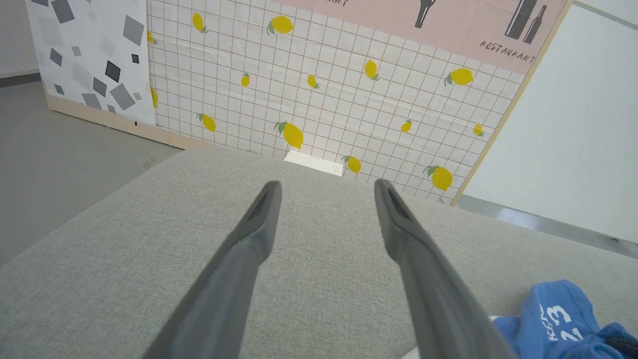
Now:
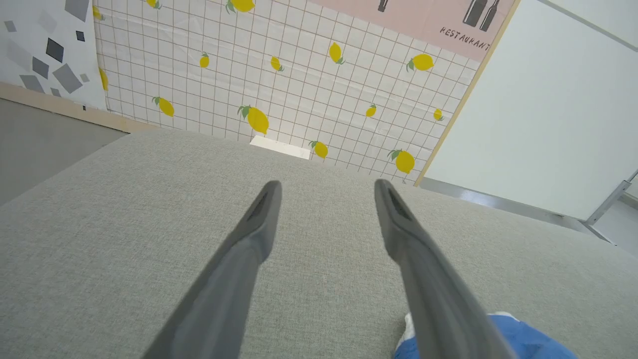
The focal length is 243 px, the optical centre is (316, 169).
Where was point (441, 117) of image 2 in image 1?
[482, 133]
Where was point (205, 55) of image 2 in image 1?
[246, 75]
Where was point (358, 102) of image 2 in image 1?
[393, 117]
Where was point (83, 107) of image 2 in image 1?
[135, 123]
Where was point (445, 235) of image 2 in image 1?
[496, 264]
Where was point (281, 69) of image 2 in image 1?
[317, 86]
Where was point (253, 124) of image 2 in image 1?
[288, 140]
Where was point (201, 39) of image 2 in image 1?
[242, 60]
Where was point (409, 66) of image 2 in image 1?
[448, 80]
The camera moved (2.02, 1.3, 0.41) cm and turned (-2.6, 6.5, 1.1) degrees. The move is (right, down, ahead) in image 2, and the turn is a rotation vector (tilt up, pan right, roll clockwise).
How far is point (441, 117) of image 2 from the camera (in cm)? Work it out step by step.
Same point in image 1: (482, 133)
Lens distortion: small
Without the rotation = (482, 133) rotated by (2.6, -6.5, -1.1) degrees = (445, 122)
Parallax in y = 122 - 117 = 5 px, too small to triangulate
Depth ≈ 85.3 cm
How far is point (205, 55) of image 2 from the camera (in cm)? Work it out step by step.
Same point in image 1: (246, 75)
Lens distortion: small
Without the rotation = (246, 75) rotated by (2.6, -6.5, -1.1) degrees = (211, 60)
Parallax in x = 211 - 205 = 6 px, too small to triangulate
Depth ≈ 78.3 cm
